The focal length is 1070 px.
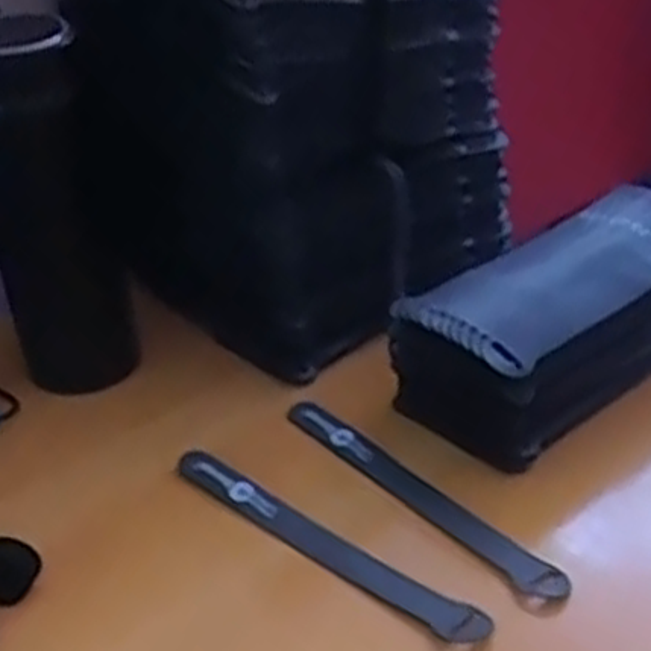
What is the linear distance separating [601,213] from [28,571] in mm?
408

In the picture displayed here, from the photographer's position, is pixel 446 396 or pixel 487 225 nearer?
pixel 446 396

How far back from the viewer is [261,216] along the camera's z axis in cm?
63.0

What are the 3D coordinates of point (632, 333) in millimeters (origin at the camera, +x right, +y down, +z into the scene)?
(177, 4, 612)

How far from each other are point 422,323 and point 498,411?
0.062 metres

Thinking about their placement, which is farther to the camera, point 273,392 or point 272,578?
point 273,392

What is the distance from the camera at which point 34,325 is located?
0.676 m

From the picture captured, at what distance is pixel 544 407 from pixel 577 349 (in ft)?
0.121

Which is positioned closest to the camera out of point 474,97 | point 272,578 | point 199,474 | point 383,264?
point 272,578

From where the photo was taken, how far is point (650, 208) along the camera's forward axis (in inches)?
26.46

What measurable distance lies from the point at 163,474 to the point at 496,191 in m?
0.310

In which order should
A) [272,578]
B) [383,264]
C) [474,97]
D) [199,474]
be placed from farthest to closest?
[474,97] → [383,264] → [199,474] → [272,578]

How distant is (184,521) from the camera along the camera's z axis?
1.878ft

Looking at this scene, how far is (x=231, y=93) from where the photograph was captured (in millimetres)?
608

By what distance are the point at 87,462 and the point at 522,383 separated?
0.841ft

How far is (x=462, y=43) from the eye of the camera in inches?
28.87

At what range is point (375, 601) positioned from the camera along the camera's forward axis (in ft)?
1.659

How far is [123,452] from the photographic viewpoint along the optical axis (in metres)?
0.624

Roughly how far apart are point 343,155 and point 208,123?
8.4cm

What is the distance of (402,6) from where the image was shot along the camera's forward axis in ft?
2.264

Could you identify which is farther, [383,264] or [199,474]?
[383,264]

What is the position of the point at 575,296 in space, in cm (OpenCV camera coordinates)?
(14.0, -1.6, 59.4)

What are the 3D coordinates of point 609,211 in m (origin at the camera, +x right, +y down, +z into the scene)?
(0.183, -0.073, 0.687)
